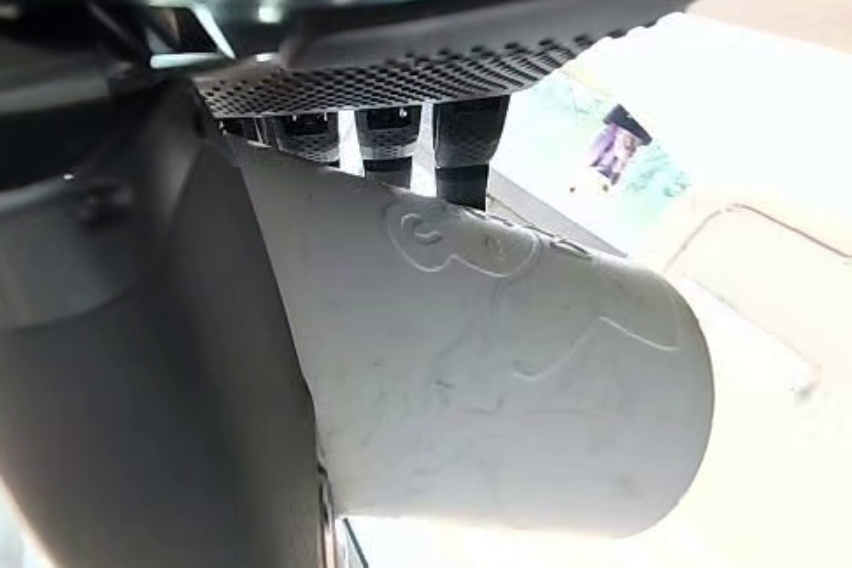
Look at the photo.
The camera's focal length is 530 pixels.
From the lens, the cup at pixel (502, 376) is about 7.7 cm away.
A gripper closing on the cup at pixel (502, 376) needs an opening of about 4.8 cm.
